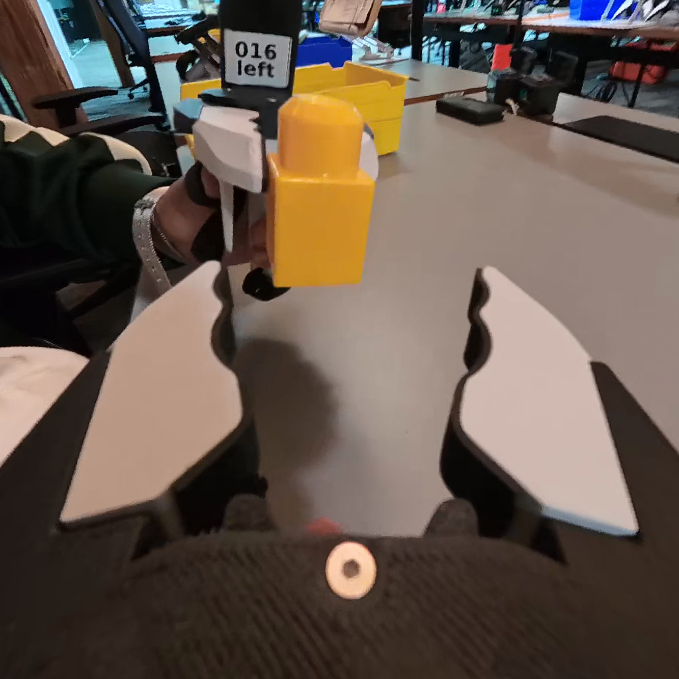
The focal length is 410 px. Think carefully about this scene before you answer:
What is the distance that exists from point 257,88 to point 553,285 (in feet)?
0.881

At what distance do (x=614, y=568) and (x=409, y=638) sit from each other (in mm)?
30

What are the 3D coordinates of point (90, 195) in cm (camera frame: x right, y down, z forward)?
(-19.5, -11.6, 31.8)

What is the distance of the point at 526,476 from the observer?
0.068 meters

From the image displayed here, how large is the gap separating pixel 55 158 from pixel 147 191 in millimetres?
78

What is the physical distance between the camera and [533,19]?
1.948m

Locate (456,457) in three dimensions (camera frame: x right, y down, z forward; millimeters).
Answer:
(21, 20, 77)

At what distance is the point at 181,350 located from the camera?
9.2 cm

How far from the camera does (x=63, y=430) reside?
2.98 inches

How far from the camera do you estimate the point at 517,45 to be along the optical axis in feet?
6.367

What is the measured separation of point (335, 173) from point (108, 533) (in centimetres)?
10.6

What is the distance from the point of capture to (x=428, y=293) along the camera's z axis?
335mm

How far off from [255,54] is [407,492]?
0.854 feet

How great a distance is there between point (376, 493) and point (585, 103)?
836mm

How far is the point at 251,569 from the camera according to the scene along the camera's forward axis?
0.055 metres

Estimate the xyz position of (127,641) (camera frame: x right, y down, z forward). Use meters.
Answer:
(-0.023, 0.032, 0.050)

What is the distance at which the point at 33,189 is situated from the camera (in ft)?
1.027

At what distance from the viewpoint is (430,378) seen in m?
0.271
